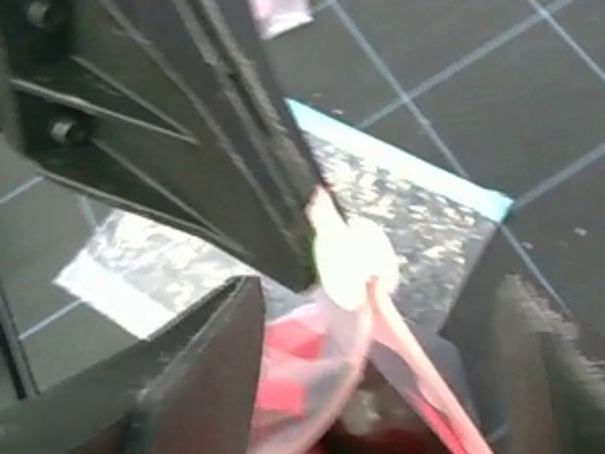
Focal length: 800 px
Question: Does point column 390, row 414 appear closer to the camera than point column 379, row 47 in this picture?
Answer: yes

Question: Does point column 455, row 117 appear closer to the camera than point column 394, row 428 in this picture?
Answer: no

Question: Does point column 282, row 64 appear closer to the camera than point column 383, row 434 in this picture?
Answer: no

Question: Between point column 390, row 414 and point column 394, row 428, how far is it in inches? Leave out the unit.
Answer: 0.2

